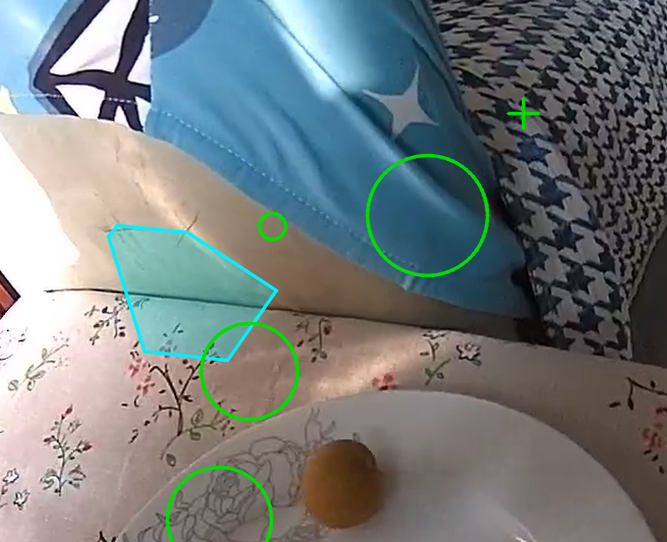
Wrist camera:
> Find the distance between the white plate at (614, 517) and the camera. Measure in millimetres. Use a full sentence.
The white plate at (614, 517) lies at roughly 203 mm from the camera.
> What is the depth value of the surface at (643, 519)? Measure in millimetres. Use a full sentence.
The surface at (643, 519) is at a depth of 197 mm.
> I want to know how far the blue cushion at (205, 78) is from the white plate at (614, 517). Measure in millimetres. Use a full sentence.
From the blue cushion at (205, 78) to the white plate at (614, 517) it is 198 mm.
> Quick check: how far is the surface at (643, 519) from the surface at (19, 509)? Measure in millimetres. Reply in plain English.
Straight-line distance, the surface at (643, 519) to the surface at (19, 509): 272 mm.
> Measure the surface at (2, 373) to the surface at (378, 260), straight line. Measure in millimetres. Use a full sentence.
distance from the surface at (2, 373) to the surface at (378, 260) is roughly 247 mm
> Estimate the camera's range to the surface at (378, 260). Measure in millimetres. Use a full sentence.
As far as I can tell, the surface at (378, 260) is 291 mm from the camera.
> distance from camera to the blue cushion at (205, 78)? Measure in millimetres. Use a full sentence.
The blue cushion at (205, 78) lies at roughly 265 mm from the camera.
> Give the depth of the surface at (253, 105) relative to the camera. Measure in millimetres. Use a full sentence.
The camera depth at the surface at (253, 105) is 264 mm.
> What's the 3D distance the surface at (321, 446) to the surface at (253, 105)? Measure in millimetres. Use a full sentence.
The distance of the surface at (321, 446) from the surface at (253, 105) is about 121 mm.
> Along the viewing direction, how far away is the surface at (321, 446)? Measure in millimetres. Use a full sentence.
The distance from the camera to the surface at (321, 446) is 253 mm.
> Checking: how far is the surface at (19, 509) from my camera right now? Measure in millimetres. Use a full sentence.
Seen from the camera, the surface at (19, 509) lies at a depth of 322 mm.
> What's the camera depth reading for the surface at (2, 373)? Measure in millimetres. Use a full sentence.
The z-distance from the camera to the surface at (2, 373) is 409 mm.
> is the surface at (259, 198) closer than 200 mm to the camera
nope
